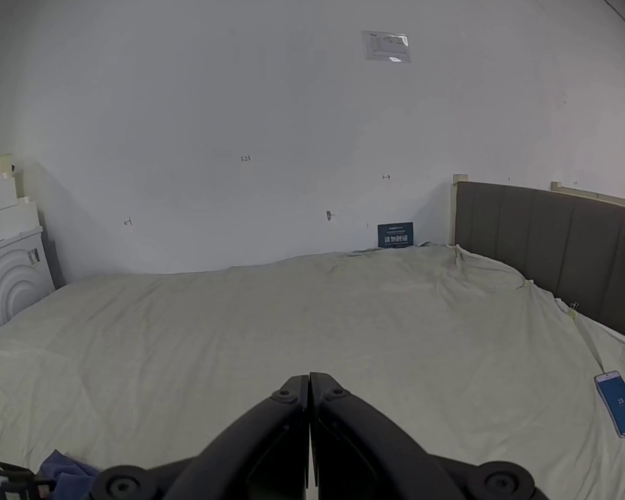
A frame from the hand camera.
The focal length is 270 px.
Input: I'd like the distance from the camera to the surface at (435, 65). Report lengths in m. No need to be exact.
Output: Somewhere near 1.00 m.
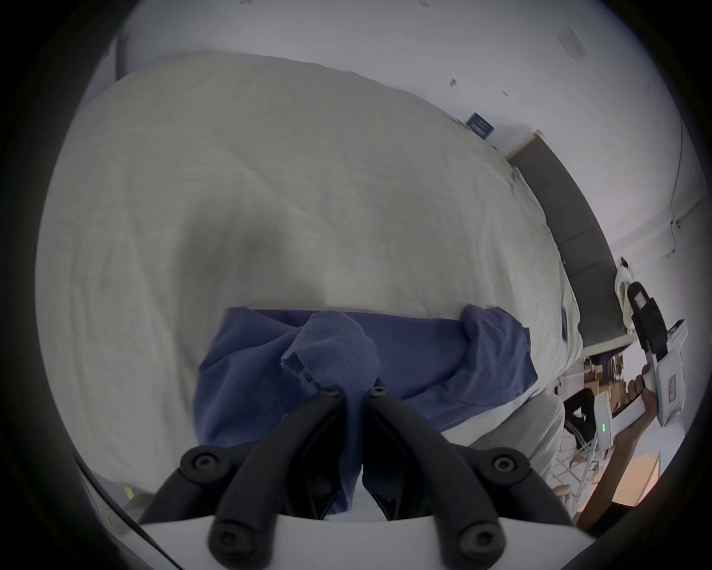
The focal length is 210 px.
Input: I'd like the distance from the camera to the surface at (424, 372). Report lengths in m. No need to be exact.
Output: Somewhere near 0.22 m.
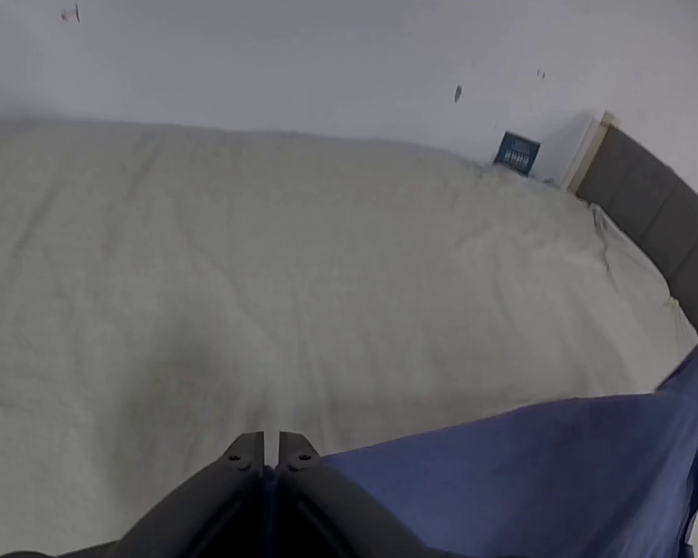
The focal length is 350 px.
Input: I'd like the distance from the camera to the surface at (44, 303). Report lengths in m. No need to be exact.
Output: Somewhere near 0.27 m.
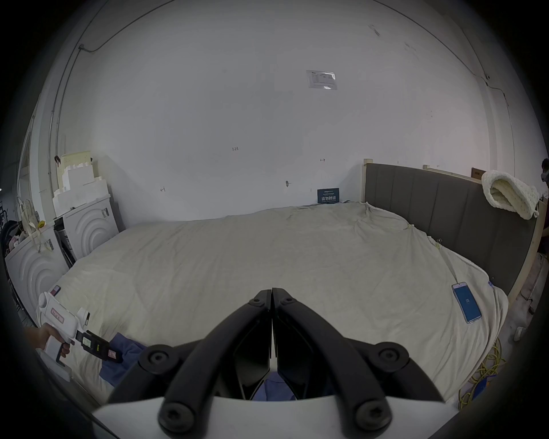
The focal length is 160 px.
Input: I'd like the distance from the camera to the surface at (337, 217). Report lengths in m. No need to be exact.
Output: Somewhere near 0.86 m.
